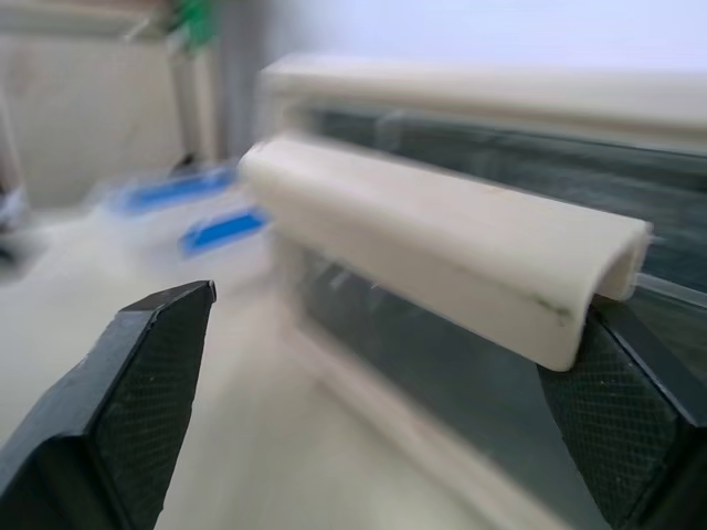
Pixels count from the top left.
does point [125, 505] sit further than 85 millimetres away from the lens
no
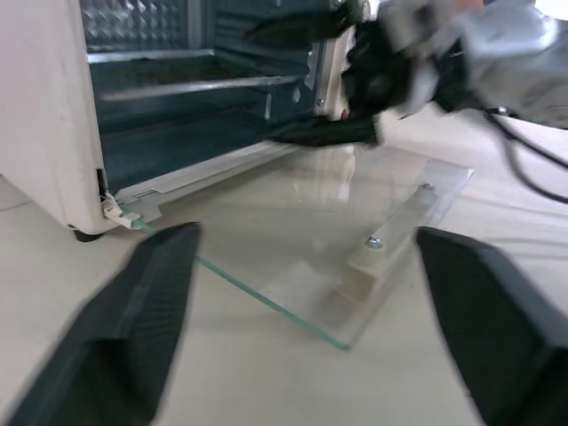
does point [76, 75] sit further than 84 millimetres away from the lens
yes
